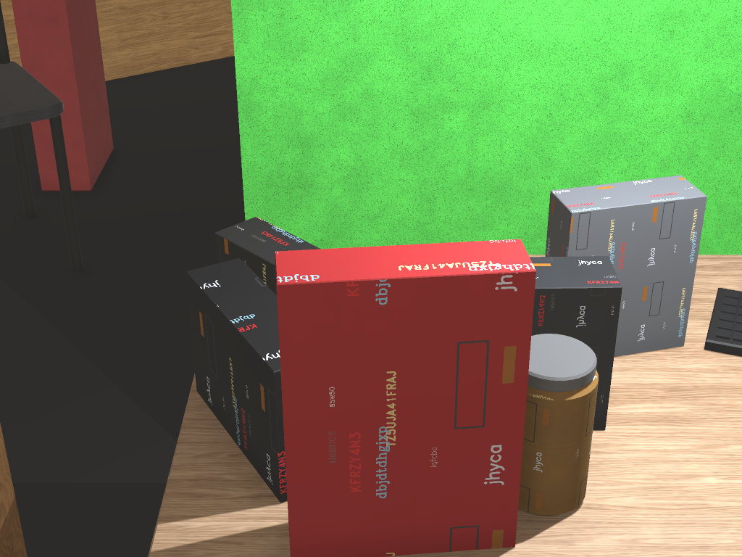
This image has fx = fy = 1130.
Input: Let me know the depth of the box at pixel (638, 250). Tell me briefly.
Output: Approximately 120.2 cm.
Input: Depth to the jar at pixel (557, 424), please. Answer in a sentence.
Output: That's 97.6 cm.
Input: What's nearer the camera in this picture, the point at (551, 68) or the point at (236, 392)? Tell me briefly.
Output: The point at (236, 392).
